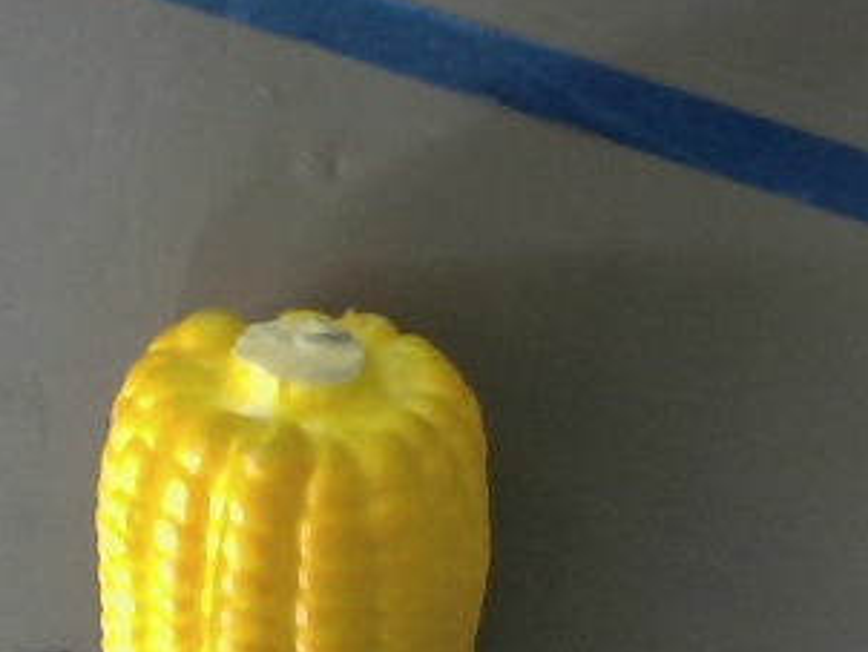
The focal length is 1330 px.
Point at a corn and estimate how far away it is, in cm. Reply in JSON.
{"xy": [291, 492], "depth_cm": 15.1}
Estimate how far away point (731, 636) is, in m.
0.21
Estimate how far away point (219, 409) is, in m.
0.16
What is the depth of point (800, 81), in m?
0.18
